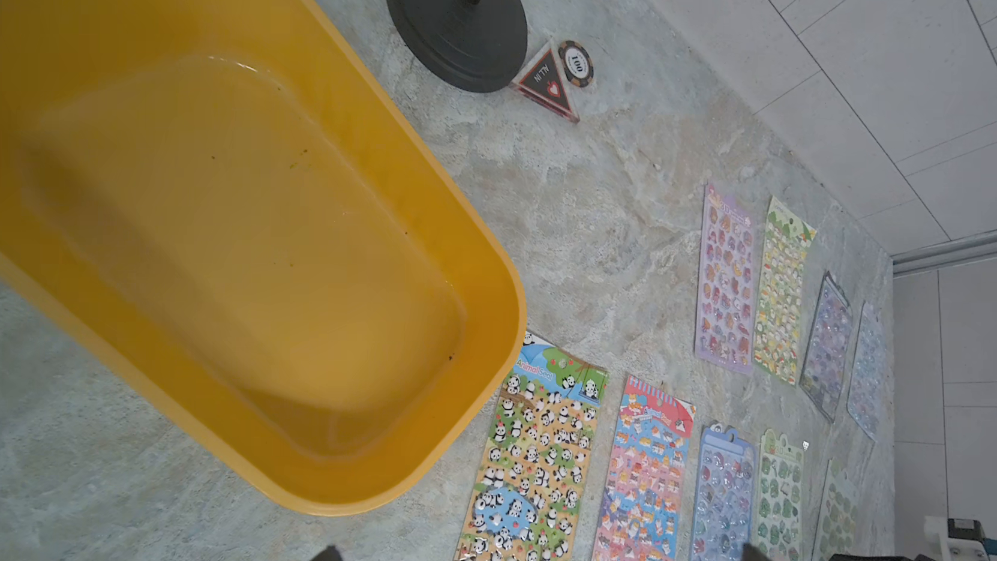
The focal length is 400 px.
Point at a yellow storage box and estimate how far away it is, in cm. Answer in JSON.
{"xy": [500, 306], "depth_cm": 26.0}
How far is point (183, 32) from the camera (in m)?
0.209
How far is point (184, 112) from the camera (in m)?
0.217
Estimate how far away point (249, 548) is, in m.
0.211
